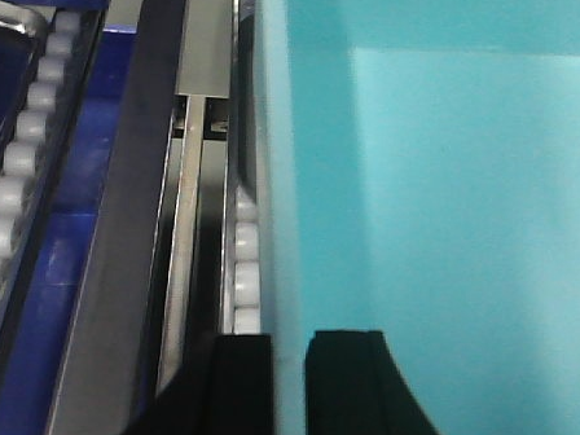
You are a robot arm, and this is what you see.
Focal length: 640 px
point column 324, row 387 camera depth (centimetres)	9.7
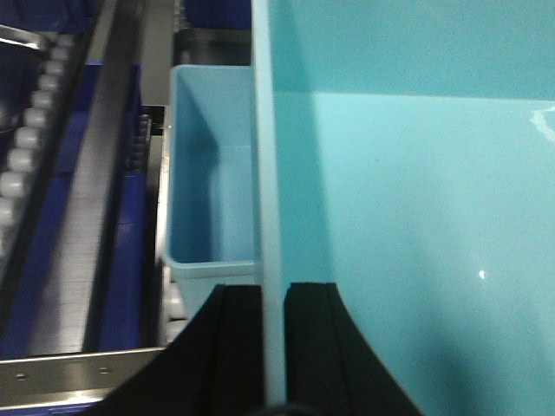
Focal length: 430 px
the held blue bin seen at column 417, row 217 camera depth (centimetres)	21.0
